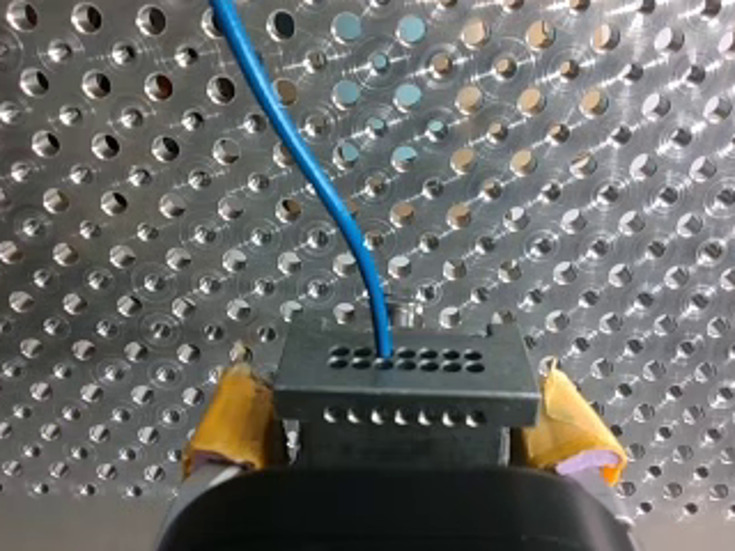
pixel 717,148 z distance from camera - 23.0 centimeters
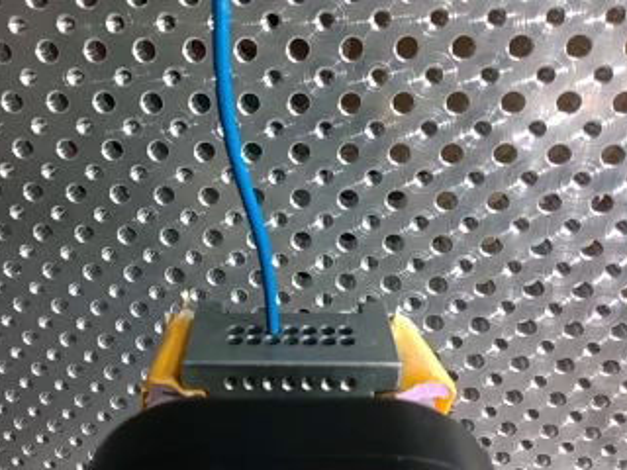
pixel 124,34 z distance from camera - 22.7 centimeters
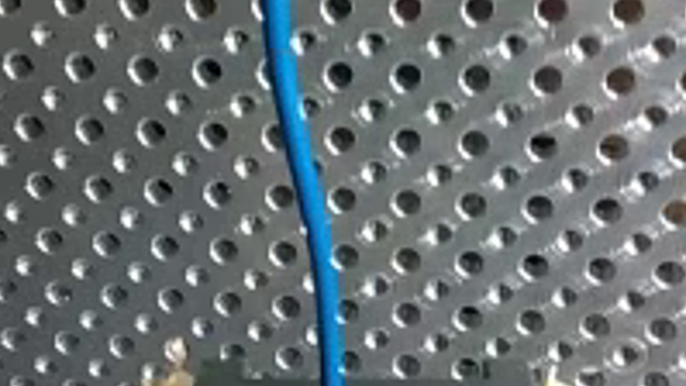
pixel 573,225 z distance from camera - 31.3 centimeters
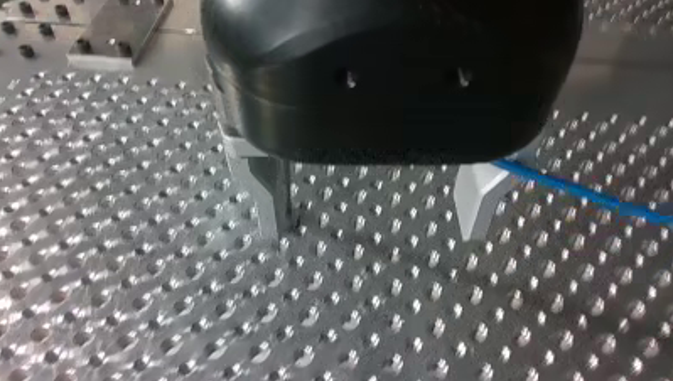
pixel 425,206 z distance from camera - 29.4 centimeters
